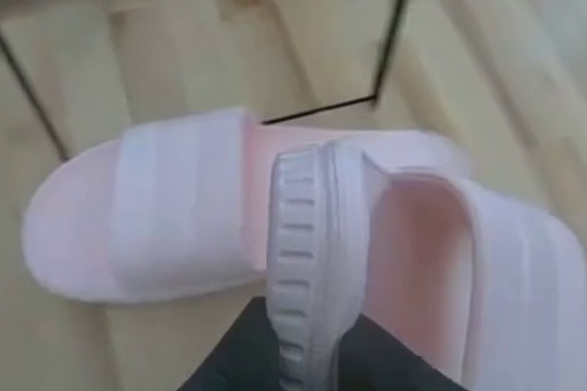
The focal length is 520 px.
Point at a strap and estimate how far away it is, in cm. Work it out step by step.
Location: (177, 252)
Endpoints: (179, 294), (185, 117)
Size in pixels = √((185 - 179)² + (294 - 117)²) = 177 px
Physical size ≈ 9.2 cm
Depth = focal length × physical size / size in pixels = 520 × 9.2 / 177 = 27.0 cm
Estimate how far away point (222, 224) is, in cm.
24.6
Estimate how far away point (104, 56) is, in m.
0.403
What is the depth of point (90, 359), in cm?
32.5
